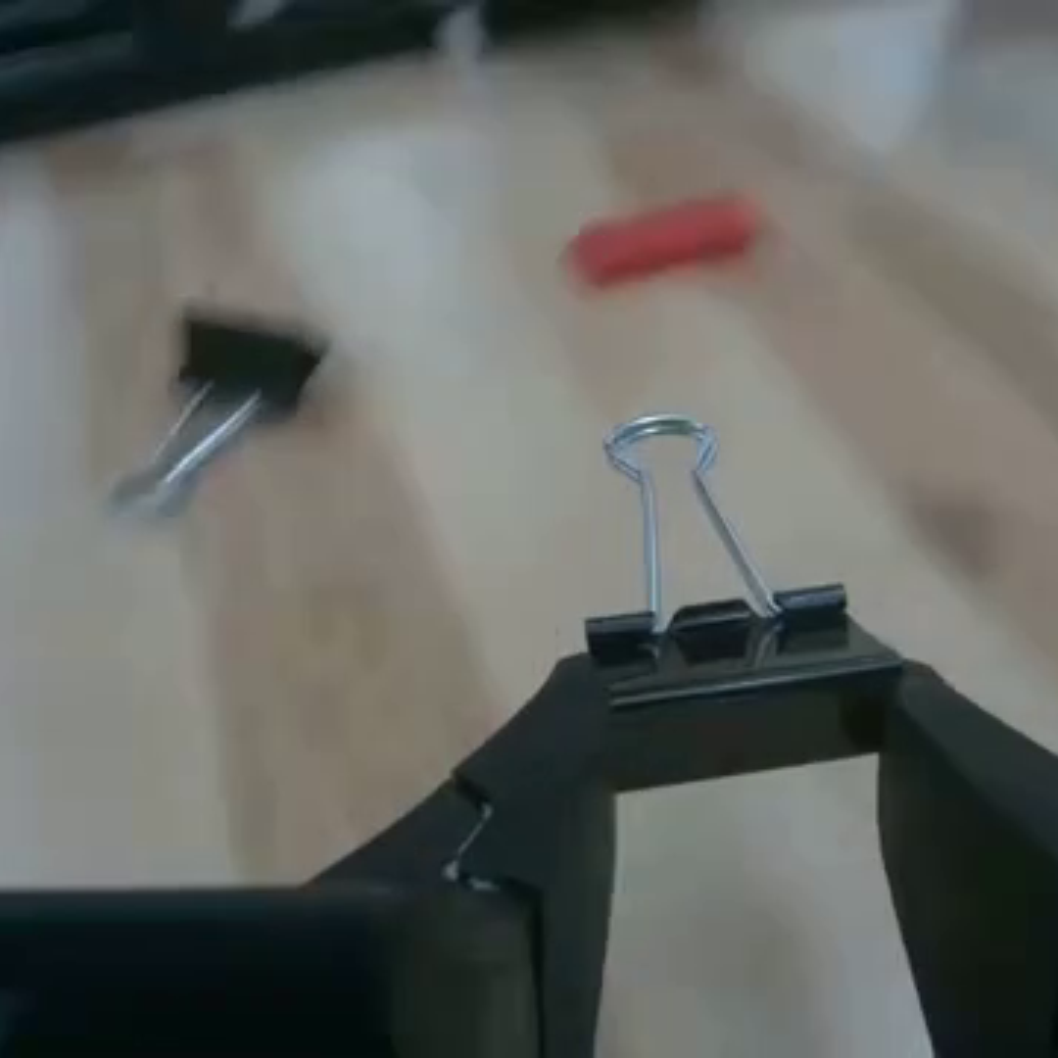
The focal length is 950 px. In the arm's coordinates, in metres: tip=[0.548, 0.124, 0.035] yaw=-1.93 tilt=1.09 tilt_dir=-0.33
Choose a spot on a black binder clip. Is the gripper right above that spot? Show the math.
Black binder clip: pixel (715, 630)
Where the gripper would land: (744, 696)
Gap right in the image: about -0.004 m
Gap up in the image: about 0.007 m
Image right, in the arm's axes = (cos(yaw), sin(yaw)) = (cos(-1.93), sin(-1.93)) = (-0.352, -0.936)
Image up, in the arm's axes = (-sin(yaw), cos(yaw)) = (0.936, -0.352)
Move = gap right * image right + gap up * image up = -0.004 * (-0.352, -0.936) + 0.007 * (0.936, -0.352) = (0.008, 0.001) m
New position = tip + move = (0.548, 0.124) + (0.008, 0.001) = (0.556, 0.125) m
Length of the move = sqrt(0.008^2 + 0.001^2) = 0.008 m
Lined up (within 0.02 m)? 0.008 < 0.02, so yes
